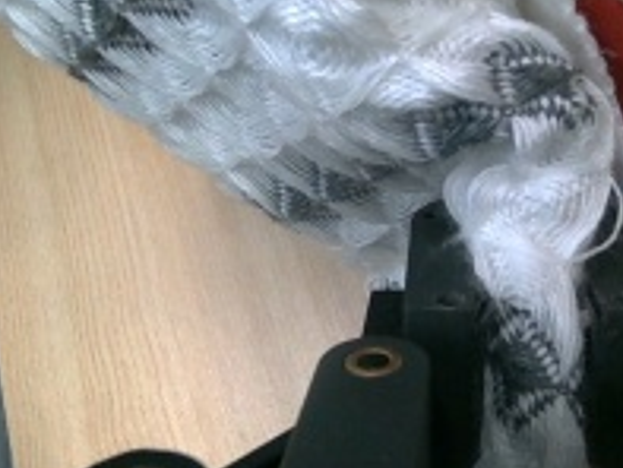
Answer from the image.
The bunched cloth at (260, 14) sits 8 cm from the camera.
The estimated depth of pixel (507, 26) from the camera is 8 cm.
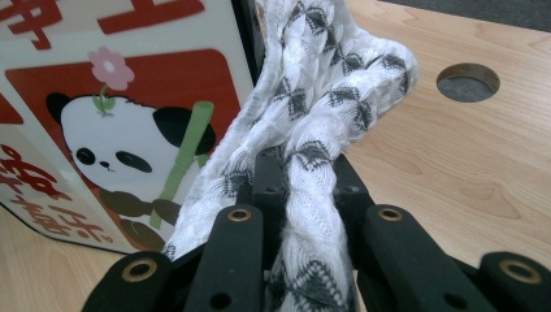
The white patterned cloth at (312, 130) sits 9 cm from the camera.
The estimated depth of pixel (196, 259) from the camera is 7 cm.
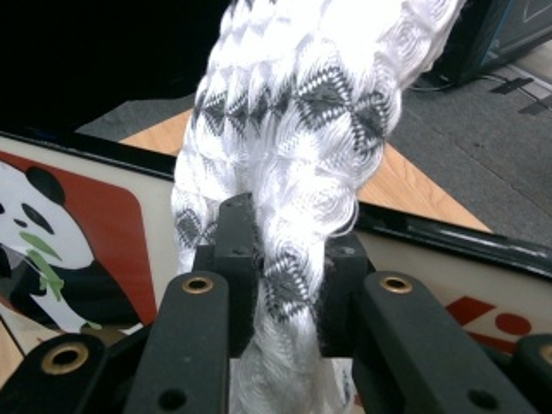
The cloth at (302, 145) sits 8 cm from the camera.
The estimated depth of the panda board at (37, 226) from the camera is 17 cm.
